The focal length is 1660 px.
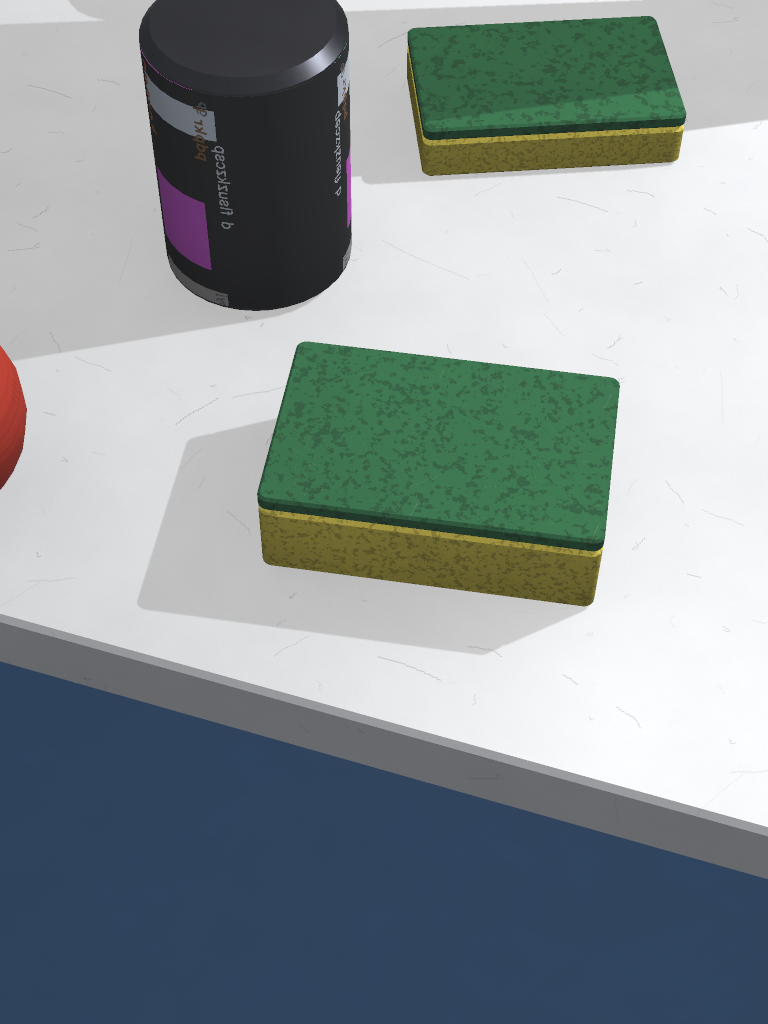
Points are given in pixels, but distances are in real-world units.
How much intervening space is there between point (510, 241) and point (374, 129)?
0.297ft

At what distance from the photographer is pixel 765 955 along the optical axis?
1.45m

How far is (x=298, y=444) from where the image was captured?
0.56 m

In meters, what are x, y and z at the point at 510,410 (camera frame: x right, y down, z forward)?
(0.043, -0.035, 0.567)

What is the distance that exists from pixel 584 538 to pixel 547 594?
3.3 cm

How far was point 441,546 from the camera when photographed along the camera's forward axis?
546mm

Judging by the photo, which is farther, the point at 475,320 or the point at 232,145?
the point at 475,320

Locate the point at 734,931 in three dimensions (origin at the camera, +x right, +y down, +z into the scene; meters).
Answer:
(0.308, 0.369, 1.459)

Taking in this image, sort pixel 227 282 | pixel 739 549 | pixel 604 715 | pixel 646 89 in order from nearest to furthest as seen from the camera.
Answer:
pixel 604 715 < pixel 739 549 < pixel 227 282 < pixel 646 89

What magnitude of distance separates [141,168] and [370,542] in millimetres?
239

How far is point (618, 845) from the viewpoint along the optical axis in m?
1.51

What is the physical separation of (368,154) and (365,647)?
25.3cm

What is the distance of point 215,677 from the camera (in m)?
0.54

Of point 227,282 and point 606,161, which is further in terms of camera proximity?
point 606,161

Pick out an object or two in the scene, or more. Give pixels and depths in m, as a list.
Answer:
- can (251, 145): 0.581 m

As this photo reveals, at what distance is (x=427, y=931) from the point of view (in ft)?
4.78

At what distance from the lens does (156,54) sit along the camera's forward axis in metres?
0.57

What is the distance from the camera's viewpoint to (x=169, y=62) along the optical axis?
0.57 metres
